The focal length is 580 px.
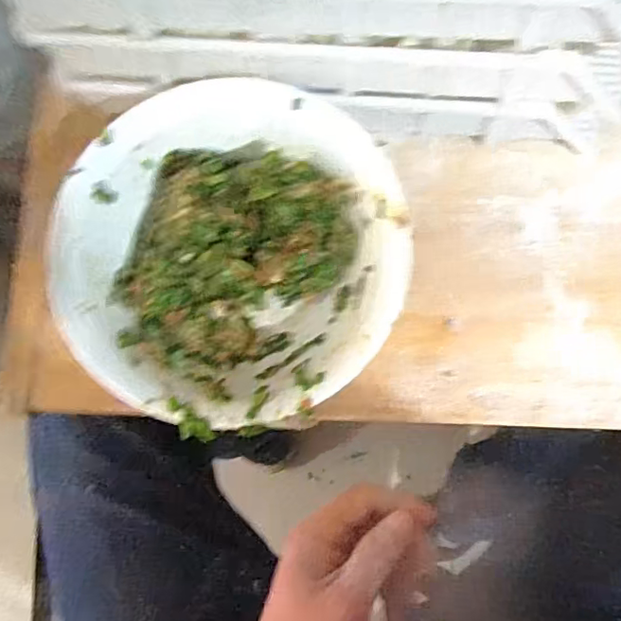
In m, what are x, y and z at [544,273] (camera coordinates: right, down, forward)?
(0.173, -0.027, 0.415)

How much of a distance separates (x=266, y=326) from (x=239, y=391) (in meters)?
0.06

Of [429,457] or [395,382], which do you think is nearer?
[395,382]

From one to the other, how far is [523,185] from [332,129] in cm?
15.8

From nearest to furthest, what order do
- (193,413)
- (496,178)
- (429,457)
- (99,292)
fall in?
(193,413) → (99,292) → (496,178) → (429,457)

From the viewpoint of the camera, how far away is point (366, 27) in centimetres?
35.8

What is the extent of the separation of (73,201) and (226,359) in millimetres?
139

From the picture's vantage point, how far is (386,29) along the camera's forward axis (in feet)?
1.17

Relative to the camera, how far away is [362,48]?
1.221 feet

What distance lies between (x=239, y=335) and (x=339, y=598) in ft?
0.62

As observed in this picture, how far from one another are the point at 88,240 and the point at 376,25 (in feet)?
0.74

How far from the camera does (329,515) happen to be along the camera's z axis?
32.6 cm

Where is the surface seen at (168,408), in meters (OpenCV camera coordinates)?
(-0.084, 0.059, 0.347)

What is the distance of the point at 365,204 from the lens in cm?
38.0

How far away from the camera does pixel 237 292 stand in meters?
0.40

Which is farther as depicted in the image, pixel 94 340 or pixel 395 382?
pixel 395 382

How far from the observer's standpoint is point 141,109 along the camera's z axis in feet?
1.27

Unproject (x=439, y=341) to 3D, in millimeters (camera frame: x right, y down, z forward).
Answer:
(94, 23, 412)

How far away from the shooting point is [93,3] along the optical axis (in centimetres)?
35.2

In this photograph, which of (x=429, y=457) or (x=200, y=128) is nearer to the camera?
(x=200, y=128)

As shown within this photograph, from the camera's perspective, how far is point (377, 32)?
1.178 ft

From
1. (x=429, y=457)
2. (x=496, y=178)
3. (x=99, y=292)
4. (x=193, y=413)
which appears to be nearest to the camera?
(x=193, y=413)

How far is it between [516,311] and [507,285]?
0.02 meters
